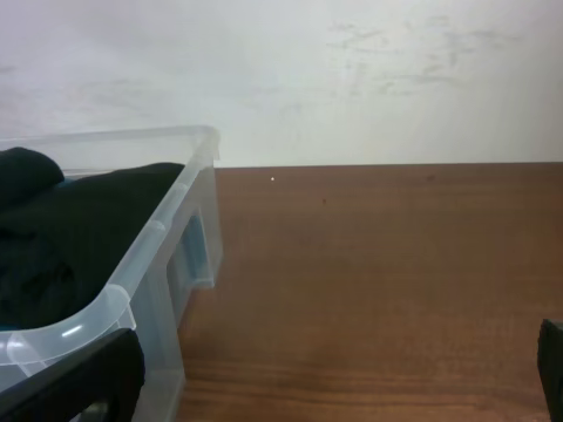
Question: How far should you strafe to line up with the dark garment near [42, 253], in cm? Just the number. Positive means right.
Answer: -14.7

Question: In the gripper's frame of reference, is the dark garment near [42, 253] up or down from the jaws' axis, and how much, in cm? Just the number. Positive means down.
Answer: 3.2

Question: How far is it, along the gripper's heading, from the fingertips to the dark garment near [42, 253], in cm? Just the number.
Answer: 9.6

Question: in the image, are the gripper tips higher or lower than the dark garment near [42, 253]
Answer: lower

